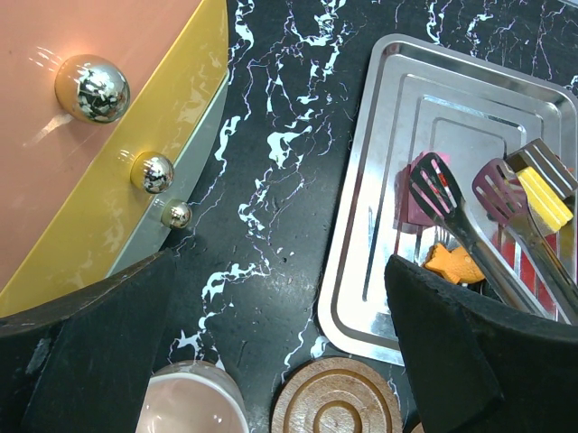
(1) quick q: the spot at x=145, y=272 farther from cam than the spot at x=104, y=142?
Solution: No
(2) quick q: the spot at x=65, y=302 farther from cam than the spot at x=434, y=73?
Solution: No
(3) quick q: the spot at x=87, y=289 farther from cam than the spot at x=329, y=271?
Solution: No
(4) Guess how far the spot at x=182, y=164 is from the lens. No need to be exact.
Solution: 10 inches
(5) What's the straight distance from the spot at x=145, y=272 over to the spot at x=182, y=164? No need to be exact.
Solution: 5 inches
